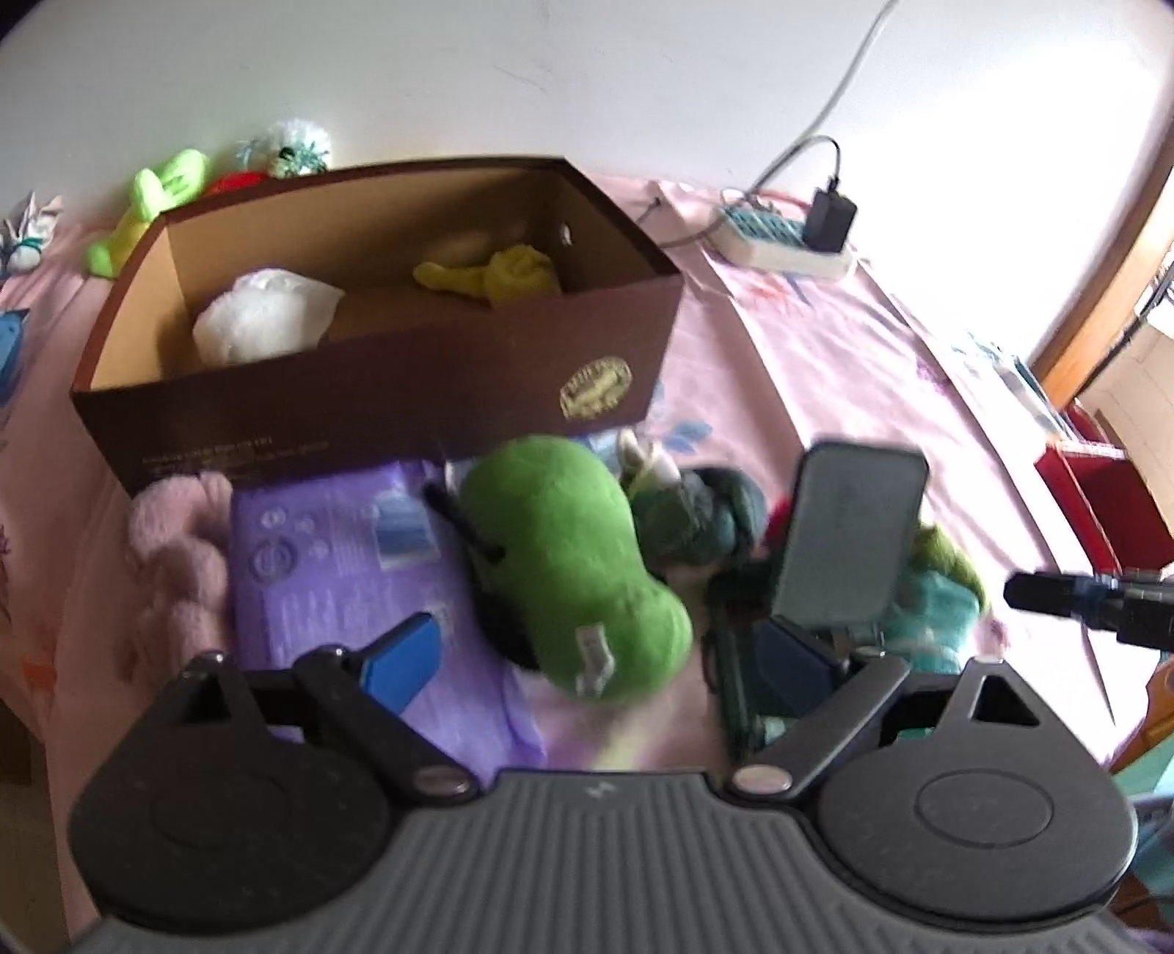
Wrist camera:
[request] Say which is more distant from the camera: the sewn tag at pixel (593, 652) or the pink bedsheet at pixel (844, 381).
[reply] The pink bedsheet lies farther out.
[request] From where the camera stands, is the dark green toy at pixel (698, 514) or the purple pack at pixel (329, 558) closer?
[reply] The nearer one is the purple pack.
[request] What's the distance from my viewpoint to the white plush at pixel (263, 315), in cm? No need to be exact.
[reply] About 28 cm from the camera.
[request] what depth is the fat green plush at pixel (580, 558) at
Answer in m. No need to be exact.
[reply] Roughly 0.20 m.
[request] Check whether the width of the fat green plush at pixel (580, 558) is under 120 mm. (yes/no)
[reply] yes
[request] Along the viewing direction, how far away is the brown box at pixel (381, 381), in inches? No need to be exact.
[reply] Somewhere near 9 in.
